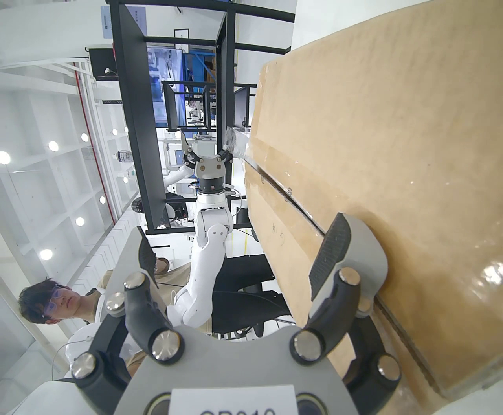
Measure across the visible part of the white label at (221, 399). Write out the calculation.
Actual size ≈ 3.3 cm
Opposite edges: (170, 399), (296, 399)
Size in the image = 296 - 170 = 126 px
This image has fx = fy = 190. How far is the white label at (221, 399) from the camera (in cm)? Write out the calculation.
Distance = focal length · actual size / size in the image = 190 · 3.3 / 126 = 5.0 cm
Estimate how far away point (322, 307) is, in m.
0.066
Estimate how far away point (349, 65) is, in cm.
10.2
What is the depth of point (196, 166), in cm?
45.0
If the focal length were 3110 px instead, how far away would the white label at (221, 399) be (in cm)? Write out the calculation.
Distance = focal length · actual size / size in the image = 3110 · 3.3 / 126 = 81.5 cm
